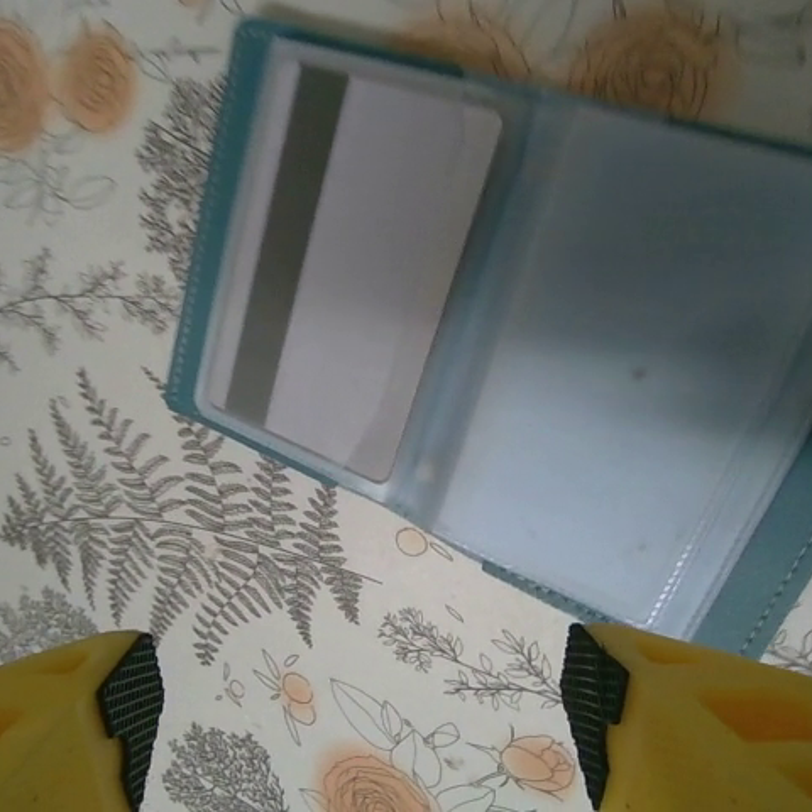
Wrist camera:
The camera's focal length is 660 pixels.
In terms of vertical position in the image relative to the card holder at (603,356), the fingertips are further down.
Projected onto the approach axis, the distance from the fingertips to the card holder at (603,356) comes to 5 centimetres.
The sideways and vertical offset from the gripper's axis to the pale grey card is 0 centimetres right and 3 centimetres up.
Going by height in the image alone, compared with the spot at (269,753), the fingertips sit higher.
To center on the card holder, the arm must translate right.
